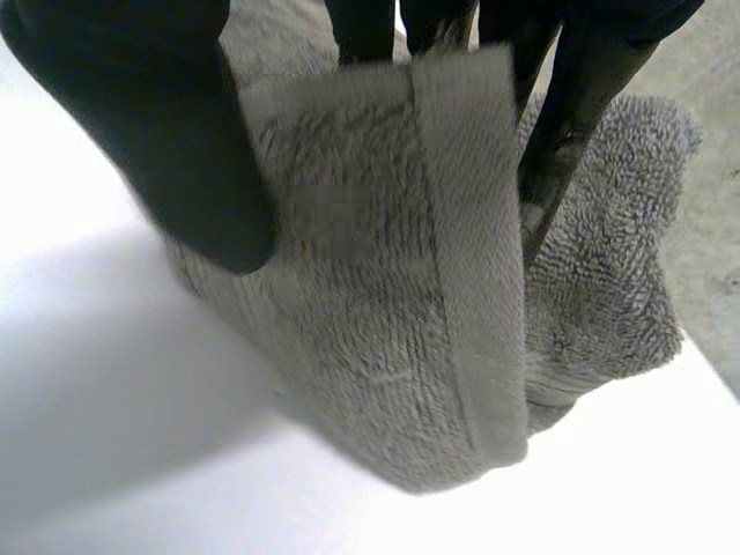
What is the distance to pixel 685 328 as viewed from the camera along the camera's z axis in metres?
0.59

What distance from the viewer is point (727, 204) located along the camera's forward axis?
1.828 ft

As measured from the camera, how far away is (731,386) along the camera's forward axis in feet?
1.85

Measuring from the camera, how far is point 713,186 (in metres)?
0.57

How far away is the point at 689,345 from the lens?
1.862 feet

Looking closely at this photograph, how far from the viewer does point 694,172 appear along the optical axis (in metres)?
0.58

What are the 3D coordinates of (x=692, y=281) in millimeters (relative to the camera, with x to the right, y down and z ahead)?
(424, 10, 586)

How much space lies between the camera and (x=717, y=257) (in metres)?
0.57

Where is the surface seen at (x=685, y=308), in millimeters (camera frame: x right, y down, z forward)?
(419, 45, 592)

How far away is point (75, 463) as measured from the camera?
0.19m

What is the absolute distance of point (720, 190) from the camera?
0.56 metres

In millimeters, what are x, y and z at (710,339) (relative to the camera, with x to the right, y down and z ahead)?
(440, 84, 576)
